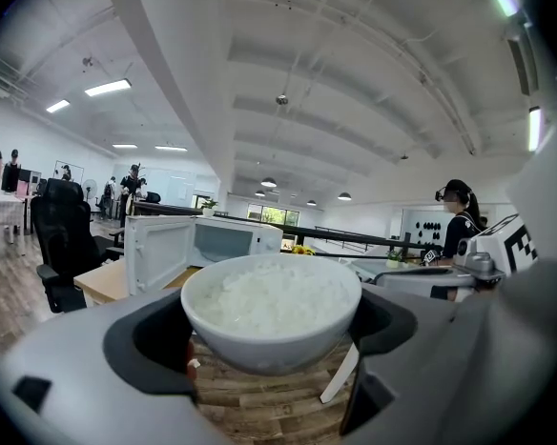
The distance between the lens and the microwave at (201,244) is 30in.
In this photo, of point (240,253) and the bowl at (271,308), the one closer to the camera is the bowl at (271,308).
For point (352,141) versus point (330,162), the deeper object is point (330,162).
The depth of point (396,198) is 185in.
